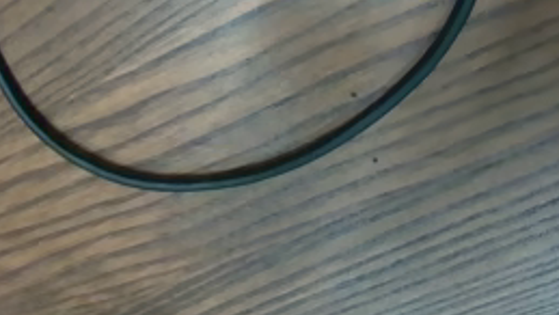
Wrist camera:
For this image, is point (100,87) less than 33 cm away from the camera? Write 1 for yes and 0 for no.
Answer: 1
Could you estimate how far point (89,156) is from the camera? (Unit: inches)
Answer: 9.1 in from the camera.
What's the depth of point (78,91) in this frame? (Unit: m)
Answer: 0.225 m, roughly.
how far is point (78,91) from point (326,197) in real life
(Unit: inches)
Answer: Roughly 3.4 in in a straight line.
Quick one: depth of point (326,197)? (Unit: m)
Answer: Roughly 0.219 m from the viewpoint.
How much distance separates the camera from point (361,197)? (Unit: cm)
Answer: Estimated at 21.7 cm.
